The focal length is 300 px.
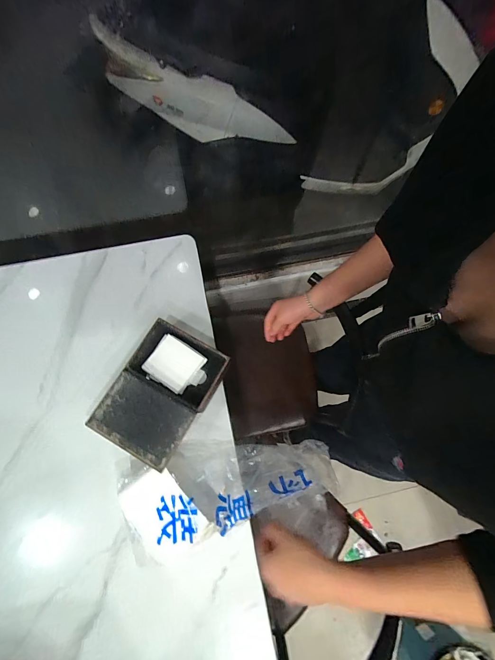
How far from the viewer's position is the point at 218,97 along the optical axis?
0.997 metres

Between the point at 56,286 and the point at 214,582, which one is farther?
the point at 56,286

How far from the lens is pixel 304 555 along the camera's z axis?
33.7cm

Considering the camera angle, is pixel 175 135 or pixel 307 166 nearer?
pixel 175 135

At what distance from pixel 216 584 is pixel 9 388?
1.859ft

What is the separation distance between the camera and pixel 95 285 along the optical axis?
673 mm

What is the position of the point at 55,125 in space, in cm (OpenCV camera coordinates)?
(-73.8, -78.7, 115.5)

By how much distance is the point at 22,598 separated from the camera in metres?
0.524

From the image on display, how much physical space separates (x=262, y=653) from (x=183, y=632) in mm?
149

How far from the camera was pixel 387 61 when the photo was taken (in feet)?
3.913

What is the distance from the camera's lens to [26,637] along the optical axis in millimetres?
508

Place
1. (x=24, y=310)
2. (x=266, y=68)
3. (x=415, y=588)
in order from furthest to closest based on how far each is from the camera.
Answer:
(x=266, y=68), (x=24, y=310), (x=415, y=588)

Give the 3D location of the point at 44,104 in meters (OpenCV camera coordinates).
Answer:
(-0.733, -0.813, 1.083)

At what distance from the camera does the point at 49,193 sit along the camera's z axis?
138.2cm

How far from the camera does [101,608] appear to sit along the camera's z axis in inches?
20.56

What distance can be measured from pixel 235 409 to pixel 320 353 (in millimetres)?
413

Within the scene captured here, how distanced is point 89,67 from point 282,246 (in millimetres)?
848

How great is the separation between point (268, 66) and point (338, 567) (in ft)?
4.121

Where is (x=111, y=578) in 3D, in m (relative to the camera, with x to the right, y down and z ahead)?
(-0.244, 0.445, 0.537)

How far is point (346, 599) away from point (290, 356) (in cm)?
74.2

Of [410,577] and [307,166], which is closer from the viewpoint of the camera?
[410,577]

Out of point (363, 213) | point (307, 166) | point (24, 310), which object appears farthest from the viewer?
point (363, 213)

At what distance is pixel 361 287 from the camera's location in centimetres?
50.2
